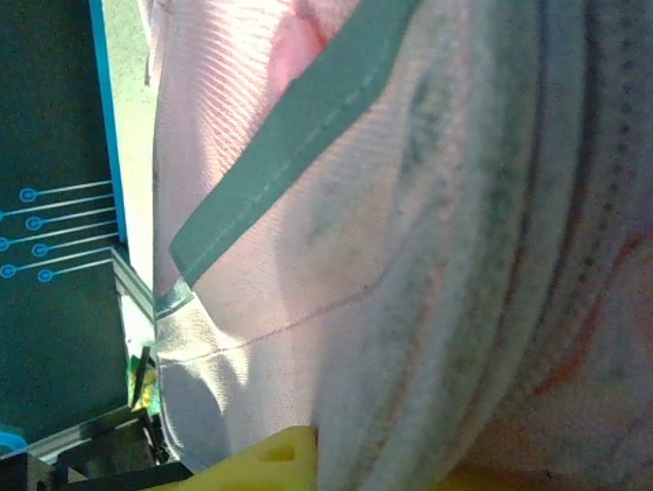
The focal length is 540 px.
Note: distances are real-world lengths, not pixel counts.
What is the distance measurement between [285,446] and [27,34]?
0.629 meters

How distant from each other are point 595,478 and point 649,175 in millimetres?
40

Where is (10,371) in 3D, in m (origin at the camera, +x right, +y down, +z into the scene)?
(-0.417, 0.166, 0.700)

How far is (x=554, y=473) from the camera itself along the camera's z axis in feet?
0.231

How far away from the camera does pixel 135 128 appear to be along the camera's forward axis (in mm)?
533

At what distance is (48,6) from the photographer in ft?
1.870

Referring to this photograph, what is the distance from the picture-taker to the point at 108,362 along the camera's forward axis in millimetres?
793

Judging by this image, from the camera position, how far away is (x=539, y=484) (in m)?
0.071

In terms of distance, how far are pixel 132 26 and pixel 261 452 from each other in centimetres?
47.9

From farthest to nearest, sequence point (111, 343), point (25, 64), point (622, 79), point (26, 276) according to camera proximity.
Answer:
point (111, 343)
point (26, 276)
point (25, 64)
point (622, 79)

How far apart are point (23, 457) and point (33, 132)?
525 millimetres

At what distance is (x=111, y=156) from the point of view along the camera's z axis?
0.664 m

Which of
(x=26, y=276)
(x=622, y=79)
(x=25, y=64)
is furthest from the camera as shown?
(x=26, y=276)

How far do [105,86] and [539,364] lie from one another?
661 millimetres

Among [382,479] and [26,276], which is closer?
[382,479]

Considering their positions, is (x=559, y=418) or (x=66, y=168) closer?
(x=559, y=418)

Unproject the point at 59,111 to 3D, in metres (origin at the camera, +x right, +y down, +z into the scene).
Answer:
(-0.307, -0.154, 0.616)

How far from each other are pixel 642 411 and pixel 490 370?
21 mm

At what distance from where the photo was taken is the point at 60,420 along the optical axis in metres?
0.782

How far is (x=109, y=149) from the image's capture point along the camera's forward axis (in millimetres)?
664

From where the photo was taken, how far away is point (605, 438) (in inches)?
2.62

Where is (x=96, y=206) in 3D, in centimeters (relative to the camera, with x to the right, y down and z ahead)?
(-29.5, -5.0, 68.6)

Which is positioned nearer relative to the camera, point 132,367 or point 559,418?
point 559,418
